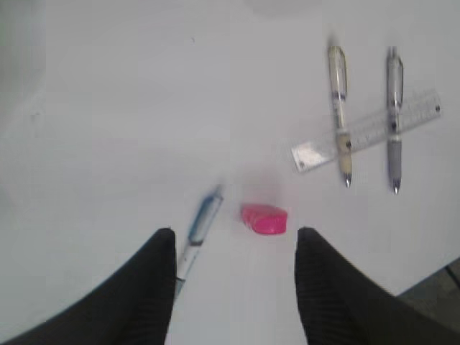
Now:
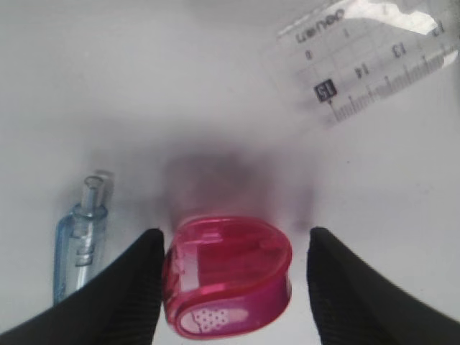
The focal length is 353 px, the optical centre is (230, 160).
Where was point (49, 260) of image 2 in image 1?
[192, 218]
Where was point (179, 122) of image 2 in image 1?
[255, 168]
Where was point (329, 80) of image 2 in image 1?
[302, 162]
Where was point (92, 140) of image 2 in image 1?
[226, 170]
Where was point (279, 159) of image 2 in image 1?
[284, 186]
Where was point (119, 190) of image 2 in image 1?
[229, 190]
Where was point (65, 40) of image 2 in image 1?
[229, 139]
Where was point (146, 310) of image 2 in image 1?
on the gripper
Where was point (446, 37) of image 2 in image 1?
[333, 154]
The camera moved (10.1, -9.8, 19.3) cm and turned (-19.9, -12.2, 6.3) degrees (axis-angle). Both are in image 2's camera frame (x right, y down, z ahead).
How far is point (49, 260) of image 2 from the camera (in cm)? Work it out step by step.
Match in image 1: (192, 218)
Lens distortion: small
With the camera's turn undone = (192, 218) rotated by (19.9, 12.2, -6.3) degrees = (268, 94)
Parallax in x = 268 - 49 = 219 px
Pixels from centre = 268 - 230 = 38 px
Depth = (focal length × move right - pixels from centre × move ahead) / parallax = (353 × 10.1 - 38 × 19.3) / 219 = (3565.3 - 733.4) / 219 = 2831.9 / 219 = 12.9 cm
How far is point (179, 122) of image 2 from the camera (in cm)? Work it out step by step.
Match in image 1: (255, 168)
Lens distortion: small
With the camera's turn undone = (255, 168) rotated by (19.9, 12.2, -6.3) degrees = (331, 31)
Parallax in x = 331 - 179 = 152 px
Pixels from centre = 331 - 230 = 101 px
Depth = (focal length × move right - pixels from centre × move ahead) / parallax = (353 × 10.1 - 101 × 19.3) / 152 = (3565.3 - 1949.3) / 152 = 1616 / 152 = 10.6 cm
